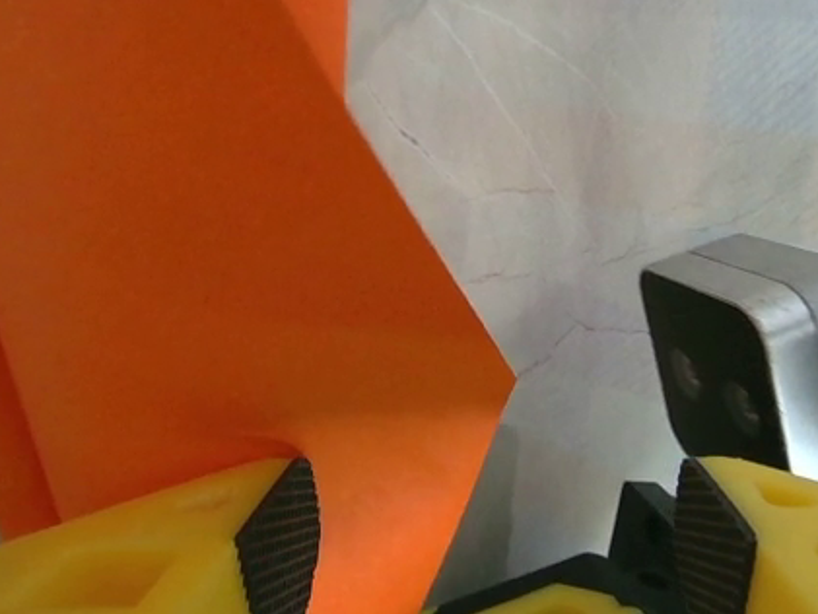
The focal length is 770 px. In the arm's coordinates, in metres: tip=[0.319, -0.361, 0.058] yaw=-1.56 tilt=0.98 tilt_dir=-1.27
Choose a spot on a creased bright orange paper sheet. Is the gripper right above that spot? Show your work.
Creased bright orange paper sheet: pixel (212, 284)
Going straight down, the gripper lands at: (400, 459)
Gap right in the picture ≈ -0.021 m
Gap up in the picture ≈ 0.028 m
Picture right, in the arm's axes = (cos(yaw), sin(yaw)) = (cos(-1.56), sin(-1.56)) = (0.011, -1.000)
Picture up, in the arm's axes = (-sin(yaw), cos(yaw)) = (1.000, 0.011)
Move = gap right × picture right + gap up × picture up = -0.021 × (0.011, -1.000) + 0.028 × (1.000, 0.011) = (0.028, 0.021) m
New position = tip + move = (0.319, -0.361) + (0.028, 0.021) = (0.347, -0.340) m
Distance to move = √(0.028² + 0.021²) = 0.035 m
Lined up (within 0.02 m)? 0.035 ≥ 0.02, so no
